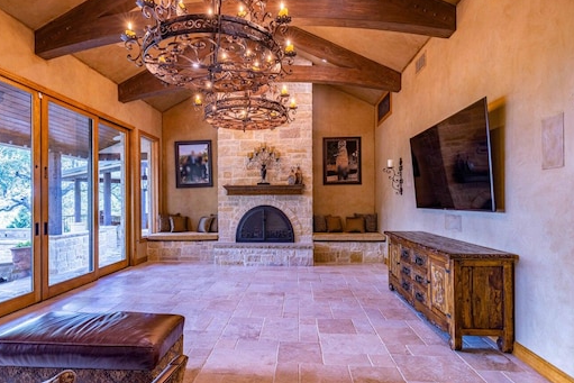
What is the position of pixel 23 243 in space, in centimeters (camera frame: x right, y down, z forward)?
(-324, 64, 375)

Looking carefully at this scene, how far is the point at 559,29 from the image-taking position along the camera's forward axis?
2324 mm

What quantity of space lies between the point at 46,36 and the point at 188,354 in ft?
13.4

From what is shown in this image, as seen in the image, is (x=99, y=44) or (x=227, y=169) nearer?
(x=99, y=44)

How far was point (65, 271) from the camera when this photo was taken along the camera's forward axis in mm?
4458

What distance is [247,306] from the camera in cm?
386

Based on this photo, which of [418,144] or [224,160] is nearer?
[418,144]

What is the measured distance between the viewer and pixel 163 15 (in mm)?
2947

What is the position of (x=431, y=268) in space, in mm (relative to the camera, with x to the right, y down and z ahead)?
(1385, 752, 3136)

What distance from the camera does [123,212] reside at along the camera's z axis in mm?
6041

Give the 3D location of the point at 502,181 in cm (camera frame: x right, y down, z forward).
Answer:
(187, -8, 291)

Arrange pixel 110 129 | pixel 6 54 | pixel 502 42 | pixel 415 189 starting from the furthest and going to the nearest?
pixel 110 129
pixel 415 189
pixel 6 54
pixel 502 42

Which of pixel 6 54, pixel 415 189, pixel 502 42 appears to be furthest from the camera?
pixel 415 189

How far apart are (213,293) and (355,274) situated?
248cm

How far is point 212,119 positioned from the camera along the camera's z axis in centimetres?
470

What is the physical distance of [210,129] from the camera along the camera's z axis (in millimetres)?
7880

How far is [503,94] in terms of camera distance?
9.56 ft

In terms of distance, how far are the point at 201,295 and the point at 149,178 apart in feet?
13.8

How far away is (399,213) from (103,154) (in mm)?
5339

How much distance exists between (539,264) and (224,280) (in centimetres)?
403

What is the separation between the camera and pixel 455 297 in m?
2.70

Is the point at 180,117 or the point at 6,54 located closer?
the point at 6,54

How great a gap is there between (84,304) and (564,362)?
4.71 m
